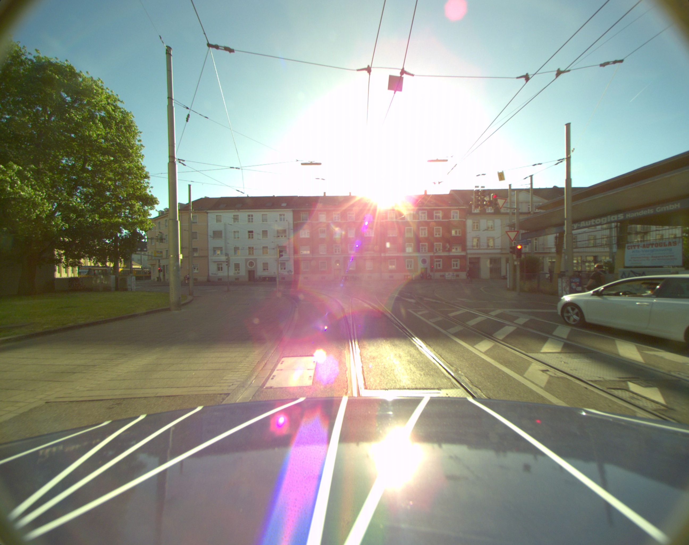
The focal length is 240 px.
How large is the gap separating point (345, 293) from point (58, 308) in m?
15.2

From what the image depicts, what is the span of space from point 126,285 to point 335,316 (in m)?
22.1

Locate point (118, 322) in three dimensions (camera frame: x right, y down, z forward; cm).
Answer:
(-772, 162, 823)

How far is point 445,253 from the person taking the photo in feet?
166

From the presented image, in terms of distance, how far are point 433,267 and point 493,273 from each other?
13256 millimetres

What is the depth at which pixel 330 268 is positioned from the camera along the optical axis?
166 feet

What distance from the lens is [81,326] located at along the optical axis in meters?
7.59

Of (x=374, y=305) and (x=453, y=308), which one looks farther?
(x=374, y=305)

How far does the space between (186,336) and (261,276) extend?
45.7 m

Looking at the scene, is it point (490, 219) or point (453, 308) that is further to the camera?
point (490, 219)

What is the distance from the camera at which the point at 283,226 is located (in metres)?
49.8

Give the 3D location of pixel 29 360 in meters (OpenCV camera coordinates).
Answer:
(-6.46, 1.74, 4.94)

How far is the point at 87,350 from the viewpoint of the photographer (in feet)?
18.3

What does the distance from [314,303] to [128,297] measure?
42.7 feet

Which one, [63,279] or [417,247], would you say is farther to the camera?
[417,247]

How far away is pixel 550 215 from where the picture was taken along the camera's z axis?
13.9m

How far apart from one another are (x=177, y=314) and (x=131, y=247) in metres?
13.4

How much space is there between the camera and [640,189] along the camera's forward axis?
376 inches

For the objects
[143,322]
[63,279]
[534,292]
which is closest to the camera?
[143,322]

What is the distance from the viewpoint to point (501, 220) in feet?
166

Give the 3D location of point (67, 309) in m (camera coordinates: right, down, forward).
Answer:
(-12.38, 1.54, 10.75)

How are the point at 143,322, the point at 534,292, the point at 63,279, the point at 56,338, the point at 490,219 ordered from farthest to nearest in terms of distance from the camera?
the point at 490,219
the point at 63,279
the point at 534,292
the point at 143,322
the point at 56,338

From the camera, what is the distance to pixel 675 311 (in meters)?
4.56
